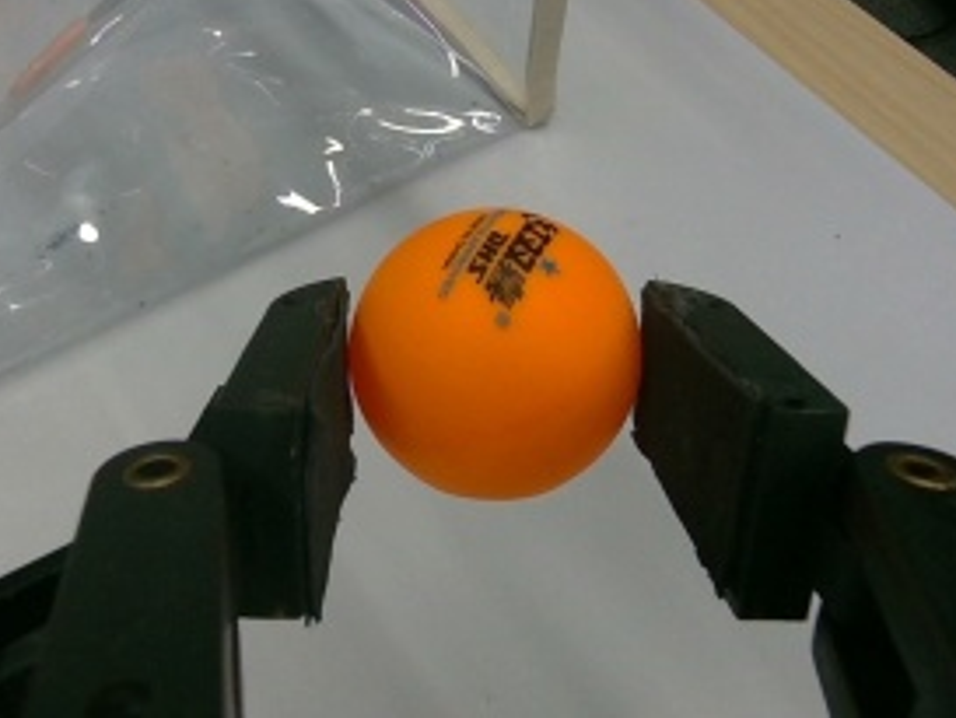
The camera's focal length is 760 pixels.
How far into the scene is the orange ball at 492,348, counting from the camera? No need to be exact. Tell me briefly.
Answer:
The distance between the lens and the orange ball at 492,348 is 8cm.
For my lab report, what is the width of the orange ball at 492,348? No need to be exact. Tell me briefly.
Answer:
The orange ball at 492,348 is roughly 3cm across.
